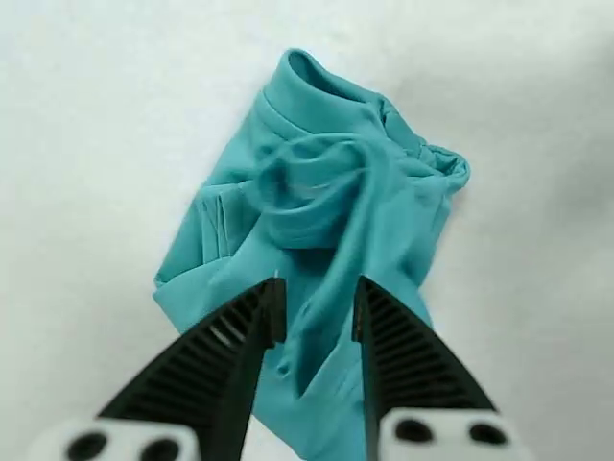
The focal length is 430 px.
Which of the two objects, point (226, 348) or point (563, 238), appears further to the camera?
point (563, 238)

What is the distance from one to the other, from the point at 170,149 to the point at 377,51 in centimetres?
11.2

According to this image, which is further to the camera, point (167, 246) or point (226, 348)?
point (167, 246)

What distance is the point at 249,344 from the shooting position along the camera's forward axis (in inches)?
3.99

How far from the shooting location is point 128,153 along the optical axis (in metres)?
0.225

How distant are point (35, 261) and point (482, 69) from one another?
255mm

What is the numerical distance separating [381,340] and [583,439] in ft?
0.644

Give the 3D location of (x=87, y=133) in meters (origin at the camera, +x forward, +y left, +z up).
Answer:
(0.226, 0.114, 0.051)

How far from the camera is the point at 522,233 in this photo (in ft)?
0.685

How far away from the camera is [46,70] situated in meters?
0.221

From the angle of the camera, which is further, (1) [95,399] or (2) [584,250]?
(1) [95,399]

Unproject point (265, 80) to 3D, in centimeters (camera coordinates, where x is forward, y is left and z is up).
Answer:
(20.9, 2.0, 7.2)

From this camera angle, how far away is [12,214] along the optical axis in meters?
0.242

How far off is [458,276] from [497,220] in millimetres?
33

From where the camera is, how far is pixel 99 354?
0.831 ft

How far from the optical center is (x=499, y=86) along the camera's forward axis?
0.197 meters

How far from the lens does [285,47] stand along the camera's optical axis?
0.670 feet
